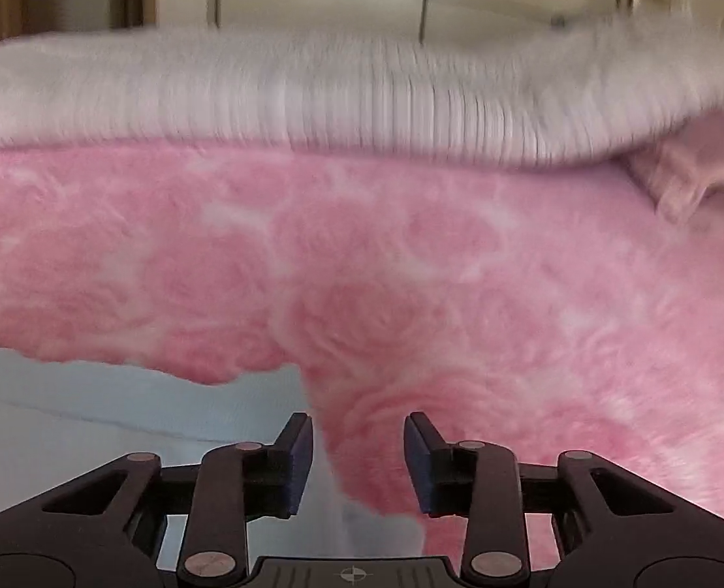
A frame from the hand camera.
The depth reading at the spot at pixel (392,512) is 22.5 centimetres.
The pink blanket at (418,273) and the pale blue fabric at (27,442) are 32.8 centimetres apart.
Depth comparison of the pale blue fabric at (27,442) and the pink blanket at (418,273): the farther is the pink blanket.
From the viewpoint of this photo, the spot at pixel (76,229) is 44.9 centimetres away.
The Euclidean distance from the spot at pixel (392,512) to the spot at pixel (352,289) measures 20.6 centimetres.
